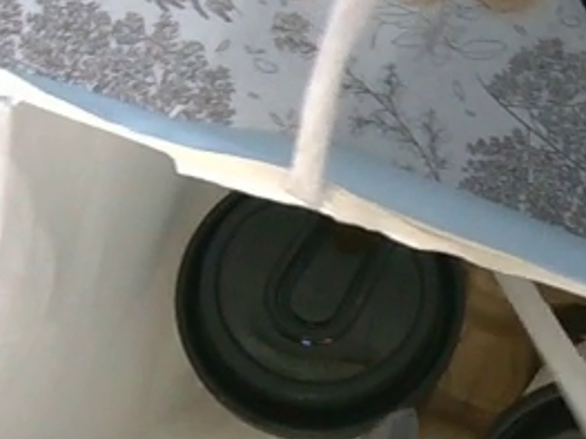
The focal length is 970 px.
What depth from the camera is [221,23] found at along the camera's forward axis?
460mm

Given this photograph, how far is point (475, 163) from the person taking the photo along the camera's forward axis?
0.43 metres

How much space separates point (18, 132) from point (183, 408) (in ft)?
0.48

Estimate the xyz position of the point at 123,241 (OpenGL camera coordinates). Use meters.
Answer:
(-0.044, -0.007, -0.278)

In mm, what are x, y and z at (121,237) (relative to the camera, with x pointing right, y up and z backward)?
(-44, -6, -276)

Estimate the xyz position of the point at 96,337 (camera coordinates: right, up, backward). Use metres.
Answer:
(-0.052, -0.033, -0.280)

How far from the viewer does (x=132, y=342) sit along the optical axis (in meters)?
0.30

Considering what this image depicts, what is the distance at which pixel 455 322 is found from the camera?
29.9 cm

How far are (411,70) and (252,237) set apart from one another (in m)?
0.17

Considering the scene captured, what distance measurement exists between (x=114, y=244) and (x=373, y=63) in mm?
202

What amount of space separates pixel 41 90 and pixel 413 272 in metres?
0.13

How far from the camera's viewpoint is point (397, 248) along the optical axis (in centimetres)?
29.8

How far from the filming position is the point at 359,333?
29.2 cm

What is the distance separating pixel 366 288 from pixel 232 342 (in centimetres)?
4.3

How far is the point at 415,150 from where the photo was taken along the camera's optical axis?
1.431 feet

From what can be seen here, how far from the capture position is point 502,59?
42.4cm

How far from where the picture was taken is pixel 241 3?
1.500 feet

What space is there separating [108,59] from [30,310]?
25.0 centimetres
